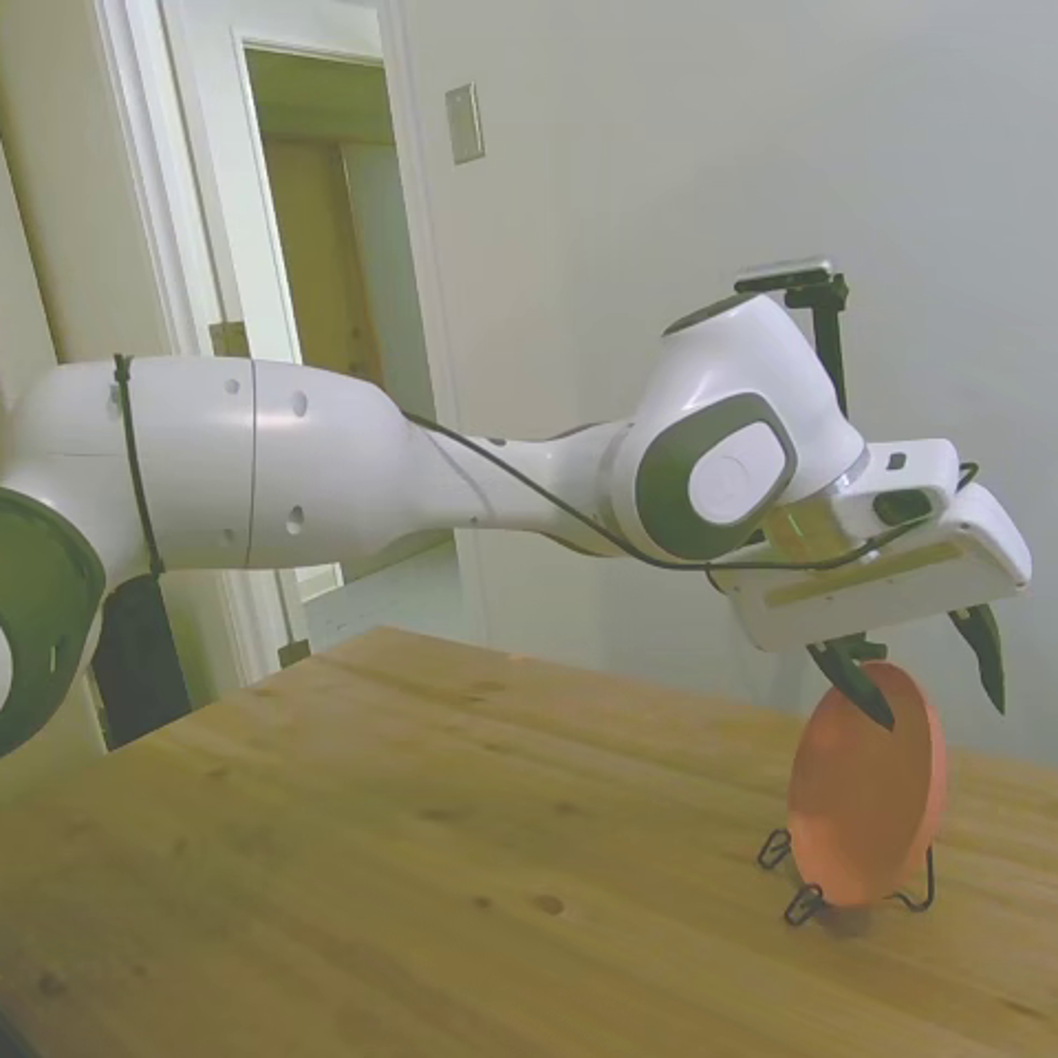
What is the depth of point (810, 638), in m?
0.641
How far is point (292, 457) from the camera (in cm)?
40.4
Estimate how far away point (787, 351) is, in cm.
52.5
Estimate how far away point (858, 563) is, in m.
0.584
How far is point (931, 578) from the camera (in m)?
0.562
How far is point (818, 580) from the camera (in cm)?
60.6
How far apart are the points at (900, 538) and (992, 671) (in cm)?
12.7
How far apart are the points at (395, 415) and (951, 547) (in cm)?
35.9
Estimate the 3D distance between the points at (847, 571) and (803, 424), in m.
0.122
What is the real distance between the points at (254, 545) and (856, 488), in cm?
36.3
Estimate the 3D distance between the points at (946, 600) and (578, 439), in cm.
26.3
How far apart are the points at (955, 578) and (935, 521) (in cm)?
5.0
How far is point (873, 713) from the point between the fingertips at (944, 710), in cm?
4.8
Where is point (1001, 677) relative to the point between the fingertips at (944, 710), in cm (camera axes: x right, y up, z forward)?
1.4, 3.3, -4.9
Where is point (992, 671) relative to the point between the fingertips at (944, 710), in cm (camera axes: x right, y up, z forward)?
0.8, 3.7, -4.9
